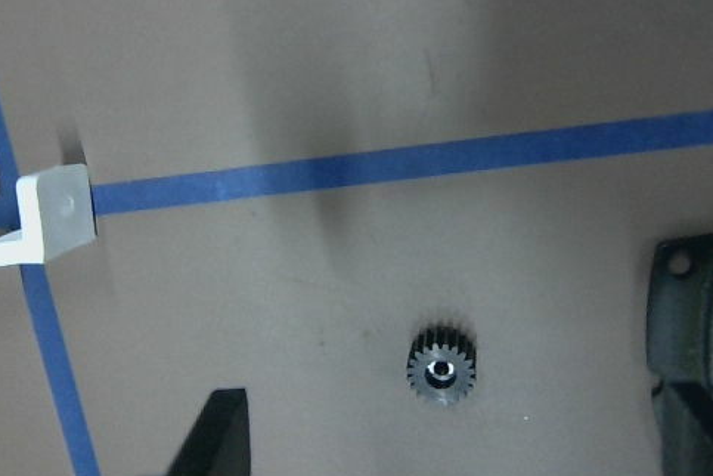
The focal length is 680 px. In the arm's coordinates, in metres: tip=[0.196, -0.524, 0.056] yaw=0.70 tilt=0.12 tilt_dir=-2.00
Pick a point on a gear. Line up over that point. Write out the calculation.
Gear: pixel (442, 362)
Going straight down, the gripper lands at: (458, 308)
Error right in the image ≈ -0.005 m
Error up in the image ≈ -0.017 m
Image right, in the arm's axes = (cos(yaw), sin(yaw)) = (cos(0.70), sin(0.70)) = (0.765, 0.644)
Image up, in the arm's axes = (-sin(yaw), cos(yaw)) = (-0.644, 0.765)
Move = error right · image right + error up · image up = -0.005 · (0.765, 0.644) + (-0.017) · (-0.644, 0.765) = (0.007, -0.016) m
Goal = tip + move = (0.196, -0.524) + (0.007, -0.016) = (0.203, -0.540) m
Distance to move = √(0.007² + (-0.016)²) = 0.017 m
Lined up already (within 0.02 m)? 0.017 < 0.02, so yes
